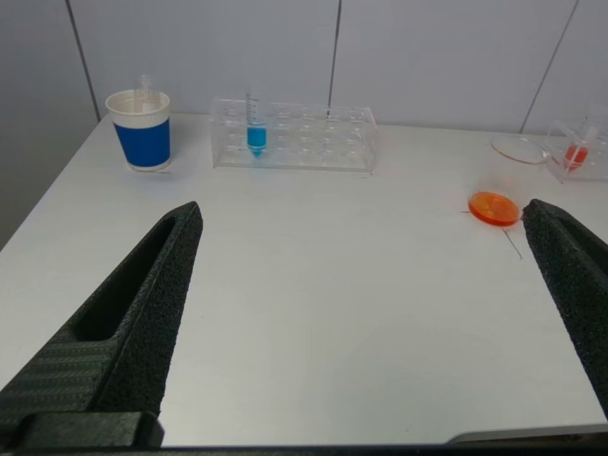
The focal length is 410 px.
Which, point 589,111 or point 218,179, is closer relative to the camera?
point 218,179

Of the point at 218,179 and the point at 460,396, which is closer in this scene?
the point at 460,396

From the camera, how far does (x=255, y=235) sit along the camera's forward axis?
508 millimetres

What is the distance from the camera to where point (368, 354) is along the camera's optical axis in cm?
38.8

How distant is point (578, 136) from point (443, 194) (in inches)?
10.82

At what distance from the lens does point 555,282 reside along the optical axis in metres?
0.099

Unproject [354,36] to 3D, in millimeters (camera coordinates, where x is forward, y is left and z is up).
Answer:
(671, -85, 319)

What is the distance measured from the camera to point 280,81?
723 millimetres

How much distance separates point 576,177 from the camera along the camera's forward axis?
0.663 meters

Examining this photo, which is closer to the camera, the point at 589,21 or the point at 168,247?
the point at 168,247

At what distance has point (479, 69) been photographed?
2.330 ft

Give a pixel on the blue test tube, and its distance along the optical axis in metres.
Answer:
(255, 124), 0.595 metres

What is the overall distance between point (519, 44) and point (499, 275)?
1.484 ft

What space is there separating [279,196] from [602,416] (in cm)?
43.6

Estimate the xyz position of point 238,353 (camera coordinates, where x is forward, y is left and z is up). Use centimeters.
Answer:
(38.3, 6.0, -11.6)

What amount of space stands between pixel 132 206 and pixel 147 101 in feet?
0.522

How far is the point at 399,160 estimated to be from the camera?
67.4 cm

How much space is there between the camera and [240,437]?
326 millimetres
